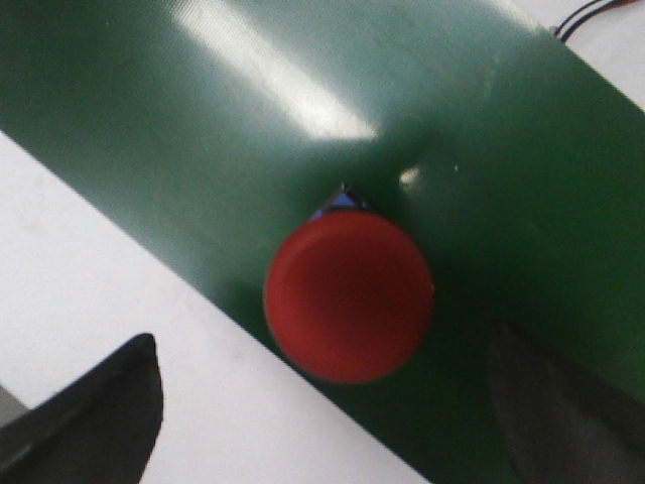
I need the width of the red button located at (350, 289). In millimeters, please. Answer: 38mm
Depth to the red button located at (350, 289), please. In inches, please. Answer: 4.3in
